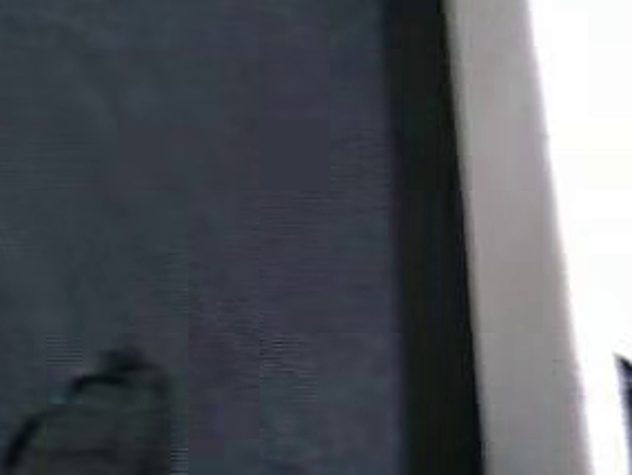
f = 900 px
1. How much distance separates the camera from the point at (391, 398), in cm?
about 13.0 cm
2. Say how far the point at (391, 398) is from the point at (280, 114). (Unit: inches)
about 1.9 in
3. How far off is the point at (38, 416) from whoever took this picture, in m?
about 0.091 m
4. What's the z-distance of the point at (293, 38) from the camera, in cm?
about 15.1 cm
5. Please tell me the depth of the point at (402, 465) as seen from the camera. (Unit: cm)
about 12.6 cm
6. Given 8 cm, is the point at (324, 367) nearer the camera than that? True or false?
false
